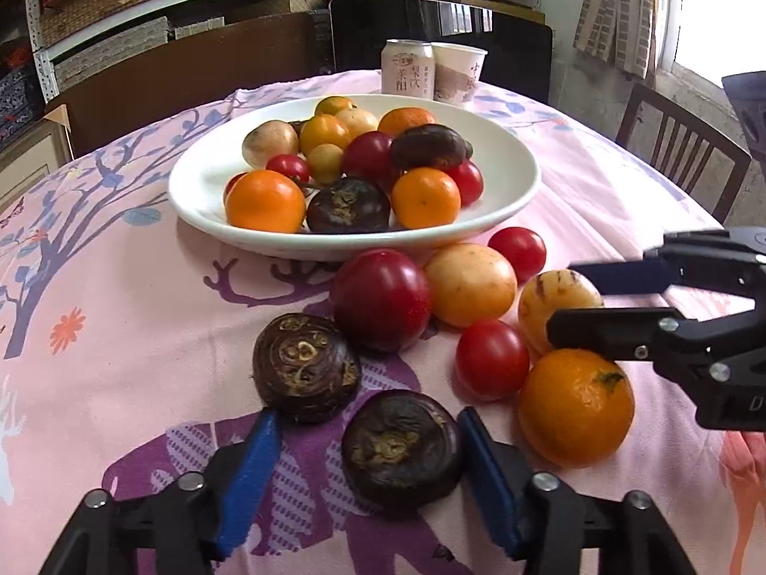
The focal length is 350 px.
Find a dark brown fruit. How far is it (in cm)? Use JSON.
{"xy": [305, 365], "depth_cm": 11.6}
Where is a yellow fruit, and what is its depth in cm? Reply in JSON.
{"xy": [548, 291], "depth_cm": 12.6}
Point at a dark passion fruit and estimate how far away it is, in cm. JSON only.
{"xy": [402, 454], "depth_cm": 9.8}
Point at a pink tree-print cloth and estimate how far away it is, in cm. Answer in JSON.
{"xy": [91, 357], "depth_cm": 13.8}
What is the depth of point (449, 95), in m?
0.353
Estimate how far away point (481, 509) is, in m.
0.088
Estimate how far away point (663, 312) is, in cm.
8.6
